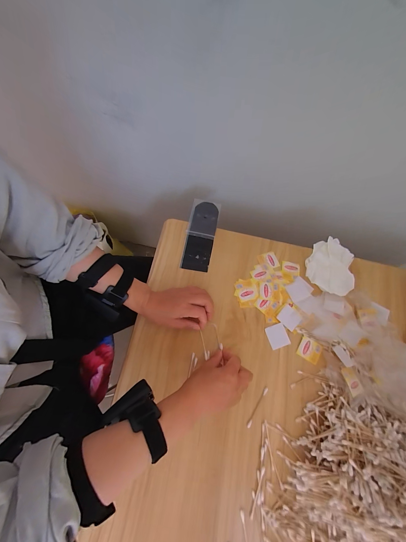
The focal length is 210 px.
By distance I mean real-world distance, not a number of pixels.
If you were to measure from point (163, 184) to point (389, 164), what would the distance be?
1.705ft

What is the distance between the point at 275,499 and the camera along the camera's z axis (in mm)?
331

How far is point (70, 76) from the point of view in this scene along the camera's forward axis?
37.7cm

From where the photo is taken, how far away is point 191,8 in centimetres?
13.8

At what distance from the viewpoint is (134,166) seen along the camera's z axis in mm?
565

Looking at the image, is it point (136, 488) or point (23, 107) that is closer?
point (136, 488)

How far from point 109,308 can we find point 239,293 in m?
0.254

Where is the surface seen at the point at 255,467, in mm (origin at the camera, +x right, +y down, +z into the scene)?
(87, 326, 345)

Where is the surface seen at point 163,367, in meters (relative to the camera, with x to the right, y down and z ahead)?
(-0.073, 0.180, 0.387)

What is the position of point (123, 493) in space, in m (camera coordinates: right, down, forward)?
(-0.123, 0.344, 0.322)

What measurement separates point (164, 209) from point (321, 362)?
23.96 inches

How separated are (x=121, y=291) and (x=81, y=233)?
108mm

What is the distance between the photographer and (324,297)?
1.443 feet

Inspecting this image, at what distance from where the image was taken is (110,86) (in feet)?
1.165

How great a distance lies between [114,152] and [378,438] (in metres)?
0.776

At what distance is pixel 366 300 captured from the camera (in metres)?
0.445

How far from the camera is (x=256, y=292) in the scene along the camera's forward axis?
1.435 feet

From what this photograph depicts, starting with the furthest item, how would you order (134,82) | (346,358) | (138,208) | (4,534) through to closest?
(138,208), (346,358), (134,82), (4,534)

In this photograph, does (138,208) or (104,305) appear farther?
(138,208)

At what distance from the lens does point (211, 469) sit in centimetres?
33.8

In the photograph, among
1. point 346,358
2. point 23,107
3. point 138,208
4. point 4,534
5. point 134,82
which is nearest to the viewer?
point 4,534

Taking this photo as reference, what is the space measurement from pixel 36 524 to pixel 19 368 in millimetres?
178

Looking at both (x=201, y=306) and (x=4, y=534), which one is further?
(x=201, y=306)
